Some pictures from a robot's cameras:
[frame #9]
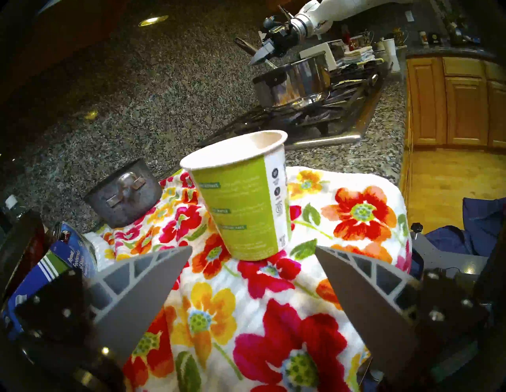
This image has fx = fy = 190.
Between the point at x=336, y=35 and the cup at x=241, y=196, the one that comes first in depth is the cup at x=241, y=196.
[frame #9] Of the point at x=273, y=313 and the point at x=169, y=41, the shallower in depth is the point at x=273, y=313.
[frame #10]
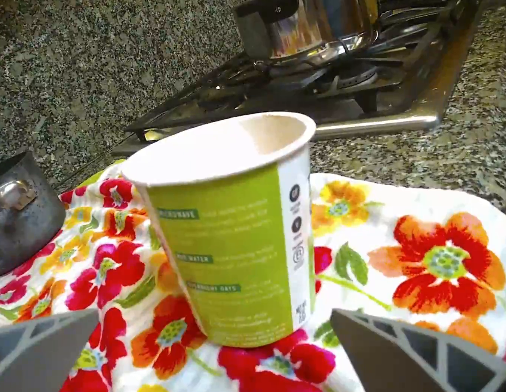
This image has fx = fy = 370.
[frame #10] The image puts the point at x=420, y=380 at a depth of 2.8 in.
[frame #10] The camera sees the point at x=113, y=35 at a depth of 26.6 in.
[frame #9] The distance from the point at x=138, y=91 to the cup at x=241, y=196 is 24.6 in.
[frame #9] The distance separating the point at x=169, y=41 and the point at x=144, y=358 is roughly 32.7 in.
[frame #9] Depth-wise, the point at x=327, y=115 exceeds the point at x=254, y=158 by 11.3 in.
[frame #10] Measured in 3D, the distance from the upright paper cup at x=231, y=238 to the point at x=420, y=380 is 3.2 in.
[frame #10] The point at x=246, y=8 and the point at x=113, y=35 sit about 15.3 in from each other.
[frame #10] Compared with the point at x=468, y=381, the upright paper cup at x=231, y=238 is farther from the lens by 2.8 in.
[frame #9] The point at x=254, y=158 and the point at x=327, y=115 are 14.5 in apart.
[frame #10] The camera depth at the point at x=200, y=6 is 33.4 in.
